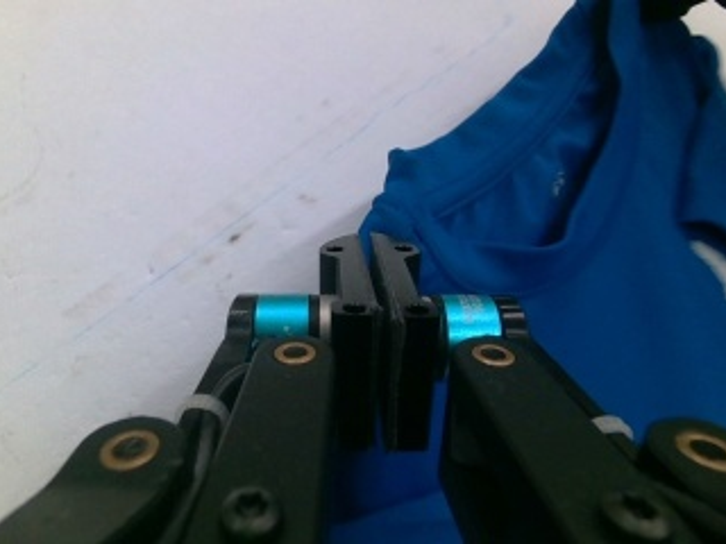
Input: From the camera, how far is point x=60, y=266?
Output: Around 15.1 cm
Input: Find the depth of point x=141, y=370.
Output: Around 13.9 cm
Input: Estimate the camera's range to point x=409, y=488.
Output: Around 11.8 cm
